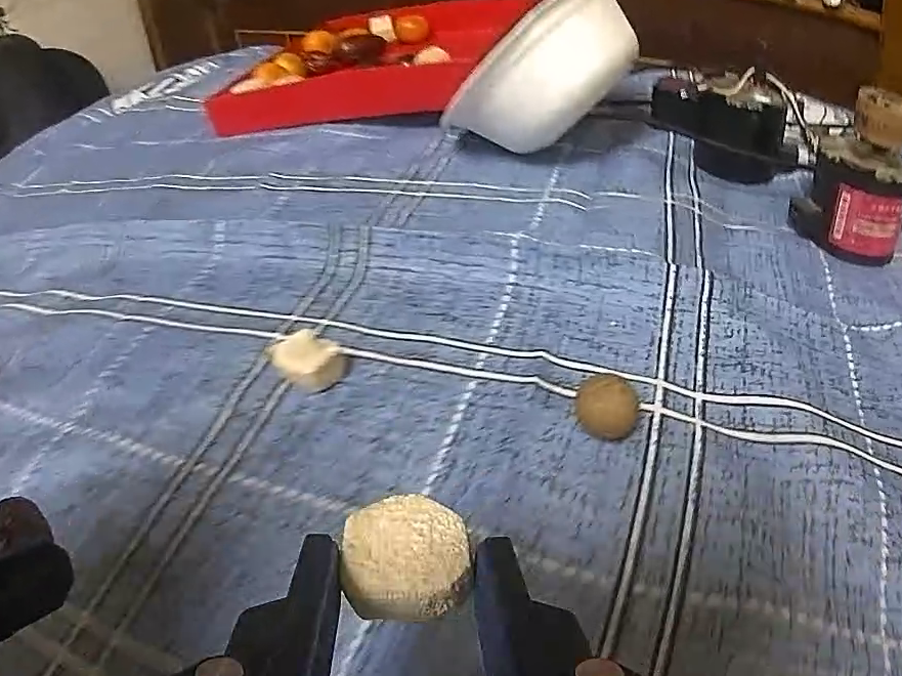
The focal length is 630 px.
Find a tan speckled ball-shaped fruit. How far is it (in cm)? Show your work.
Position in the image: (607, 407)
Opposite edges: (574, 407), (639, 407)
Size in pixels = 639 − 574 = 65 px
Physical size ≈ 2.1 cm
Depth = focal length × physical size ÷ size in pixels = 630 × 2.1 ÷ 65 = 20.4 cm
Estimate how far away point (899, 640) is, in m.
0.13
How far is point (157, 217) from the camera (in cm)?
36.8
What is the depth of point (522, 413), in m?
0.21
